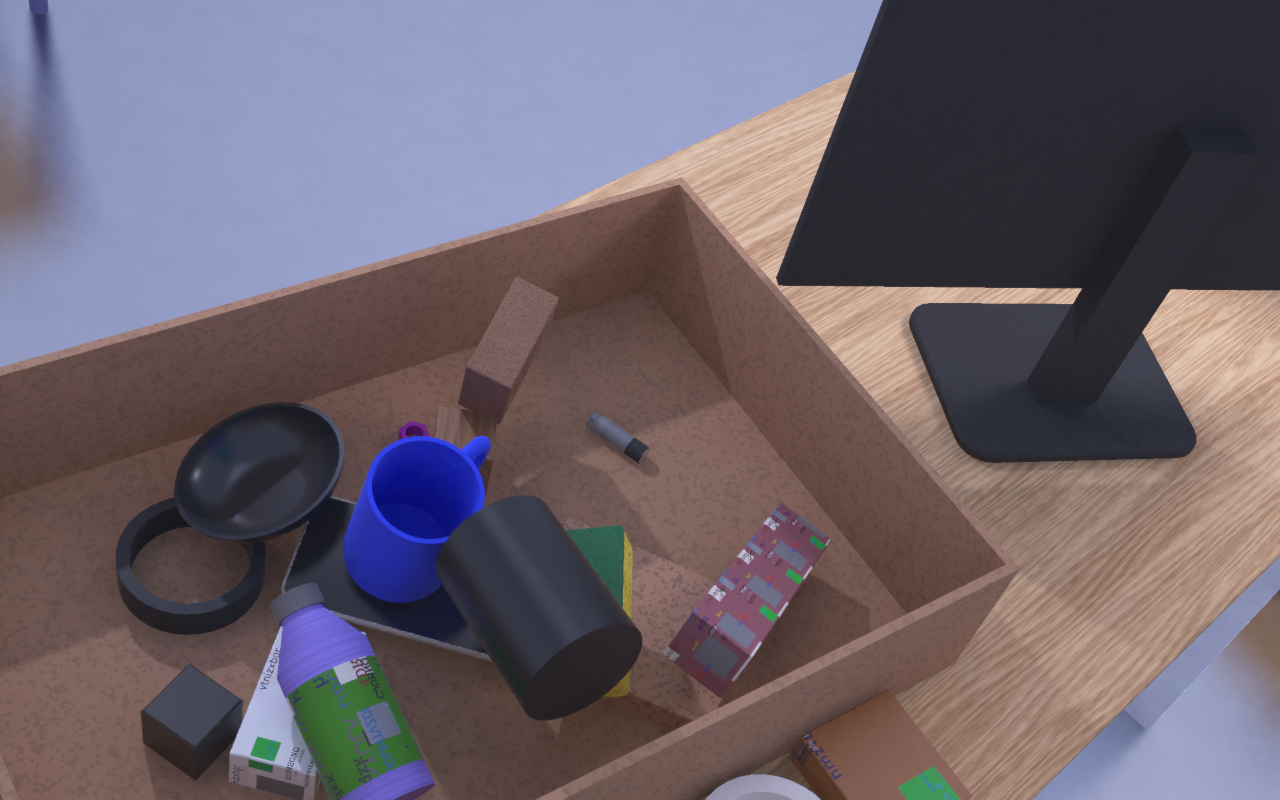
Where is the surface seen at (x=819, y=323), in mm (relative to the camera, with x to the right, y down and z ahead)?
(151, -64, 1269)

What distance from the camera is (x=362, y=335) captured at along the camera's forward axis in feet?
3.543

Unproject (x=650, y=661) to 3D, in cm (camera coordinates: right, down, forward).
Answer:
(0.7, 17.1, 99.0)

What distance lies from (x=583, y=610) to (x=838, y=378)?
328mm

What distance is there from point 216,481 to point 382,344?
16.5 centimetres

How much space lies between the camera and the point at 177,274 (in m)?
2.059

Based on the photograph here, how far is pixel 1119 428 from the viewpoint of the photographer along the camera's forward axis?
124.7 centimetres

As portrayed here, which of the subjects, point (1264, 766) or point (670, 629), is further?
point (1264, 766)

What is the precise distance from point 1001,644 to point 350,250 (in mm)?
1320

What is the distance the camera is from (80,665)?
92.8 centimetres

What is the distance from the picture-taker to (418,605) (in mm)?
974

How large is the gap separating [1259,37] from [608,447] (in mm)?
532

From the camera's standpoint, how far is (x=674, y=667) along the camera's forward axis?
99.1 cm

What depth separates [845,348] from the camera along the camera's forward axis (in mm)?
1256

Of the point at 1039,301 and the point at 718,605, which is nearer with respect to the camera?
the point at 718,605

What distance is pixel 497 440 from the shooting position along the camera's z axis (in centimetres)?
111.1

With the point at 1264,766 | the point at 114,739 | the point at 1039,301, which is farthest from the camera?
the point at 1264,766
